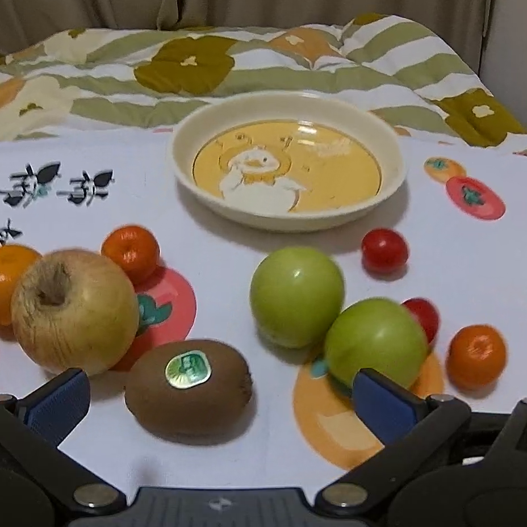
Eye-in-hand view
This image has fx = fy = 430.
**Pick the nearer of the brown kiwi and the cream plate.**
brown kiwi

**Would you mind estimating how wide the brown kiwi is? (Unit: millimeters) Number only.**
63

**What depth does the camera see the cherry tomato at (384, 249) at? (Unit: millimeters) Number only.**
260

